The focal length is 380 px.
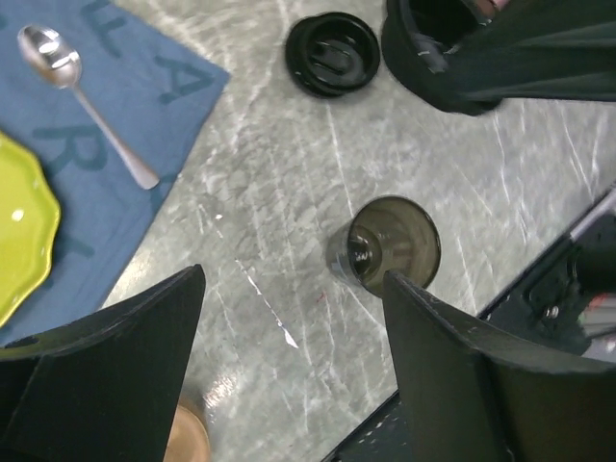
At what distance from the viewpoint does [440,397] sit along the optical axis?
0.085m

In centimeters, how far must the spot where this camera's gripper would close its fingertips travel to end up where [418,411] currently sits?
6.7

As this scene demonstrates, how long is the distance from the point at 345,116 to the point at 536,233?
292mm

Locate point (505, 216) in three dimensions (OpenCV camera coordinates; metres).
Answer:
(0.251, -0.022, 0.473)

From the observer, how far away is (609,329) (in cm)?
48.9

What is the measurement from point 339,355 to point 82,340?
0.336 metres

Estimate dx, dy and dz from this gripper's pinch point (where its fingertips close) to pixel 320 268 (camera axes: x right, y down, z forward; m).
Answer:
(0.020, 0.018, 0.244)

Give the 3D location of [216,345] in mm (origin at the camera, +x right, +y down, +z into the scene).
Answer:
(-85, 105, 354)

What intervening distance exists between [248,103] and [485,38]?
27.8cm

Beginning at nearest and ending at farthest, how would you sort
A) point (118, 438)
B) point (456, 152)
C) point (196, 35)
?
1. point (118, 438)
2. point (196, 35)
3. point (456, 152)

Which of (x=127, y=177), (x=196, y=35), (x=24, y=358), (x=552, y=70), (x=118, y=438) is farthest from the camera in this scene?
(x=196, y=35)

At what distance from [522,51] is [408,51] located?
0.154 feet

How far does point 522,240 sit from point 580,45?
0.387 meters

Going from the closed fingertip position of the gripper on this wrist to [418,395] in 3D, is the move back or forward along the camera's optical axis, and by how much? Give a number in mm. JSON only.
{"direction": "back", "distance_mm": 48}

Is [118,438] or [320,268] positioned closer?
[118,438]

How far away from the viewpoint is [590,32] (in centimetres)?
13.4

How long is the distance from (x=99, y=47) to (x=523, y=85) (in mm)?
370

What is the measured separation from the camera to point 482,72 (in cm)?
15.9

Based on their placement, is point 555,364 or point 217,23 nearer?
point 555,364

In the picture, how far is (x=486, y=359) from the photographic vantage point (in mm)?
66

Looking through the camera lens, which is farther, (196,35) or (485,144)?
(485,144)

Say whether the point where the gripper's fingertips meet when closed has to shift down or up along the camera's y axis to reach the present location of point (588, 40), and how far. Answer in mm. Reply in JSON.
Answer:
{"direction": "up", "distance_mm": 88}

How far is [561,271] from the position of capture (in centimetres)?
47.5

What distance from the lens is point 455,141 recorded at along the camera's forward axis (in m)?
0.466

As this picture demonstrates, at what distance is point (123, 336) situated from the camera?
0.086m

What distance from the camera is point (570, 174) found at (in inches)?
20.30

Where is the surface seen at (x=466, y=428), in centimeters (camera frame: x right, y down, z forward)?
(3.1, 3.7, 7.1)
